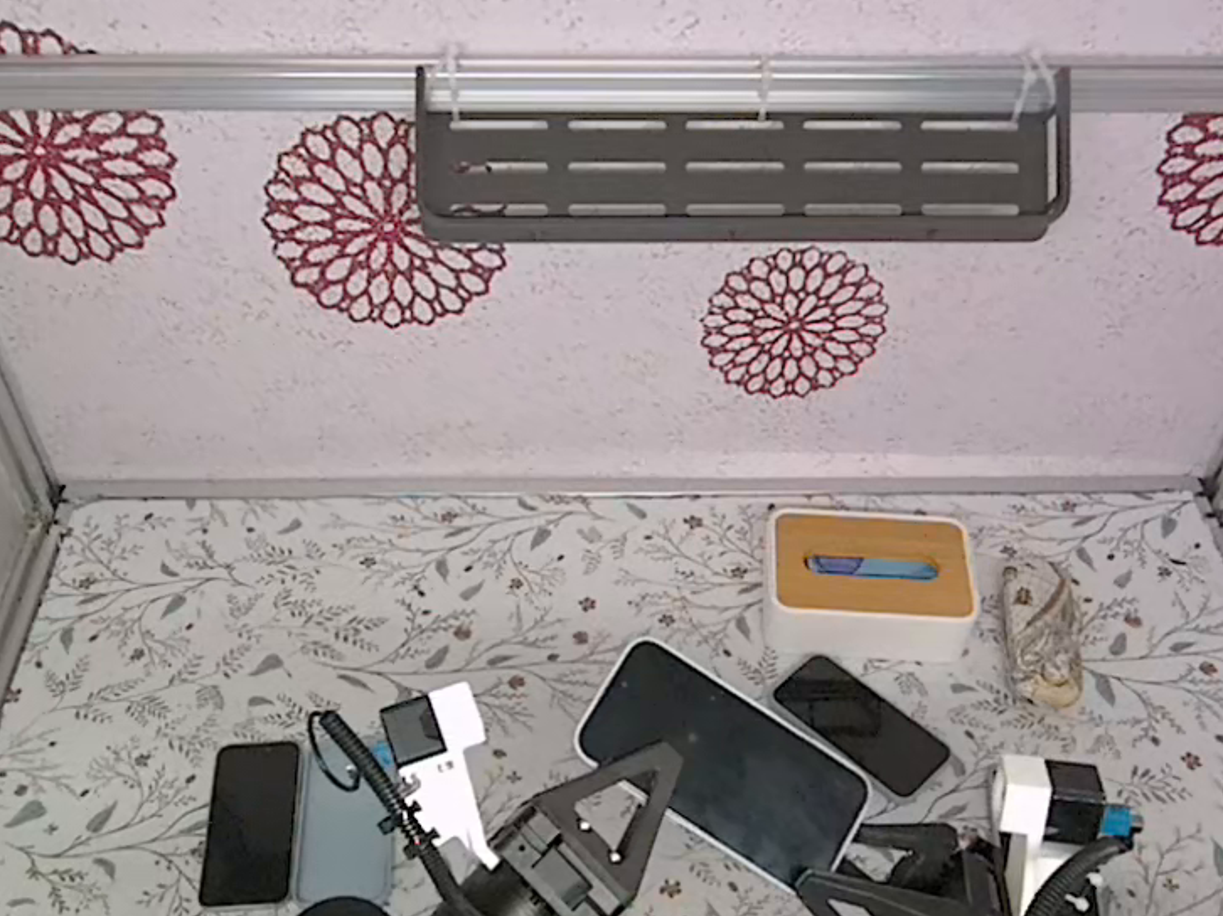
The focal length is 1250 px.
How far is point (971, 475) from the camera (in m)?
1.279
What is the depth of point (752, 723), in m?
0.644
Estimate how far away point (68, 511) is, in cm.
123.6
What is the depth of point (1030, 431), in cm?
125.3
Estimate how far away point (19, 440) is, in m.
1.196
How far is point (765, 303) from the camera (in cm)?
113.1
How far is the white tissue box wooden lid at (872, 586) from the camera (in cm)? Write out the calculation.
Opposite edges: (872, 511), (872, 662)
True span ~ 13.7 cm
Span in pixels = 662 - 511 = 151 px
Distance from the camera = focal length * true span / span in pixels = 1250 * 13.7 / 151 = 113.4 cm
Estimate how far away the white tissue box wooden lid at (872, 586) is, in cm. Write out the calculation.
Opposite edges: (763, 586), (981, 586)
True span ~ 18.8 cm
Span in pixels = 981 - 763 = 218 px
Distance from the camera = focal length * true span / span in pixels = 1250 * 18.8 / 218 = 107.8 cm
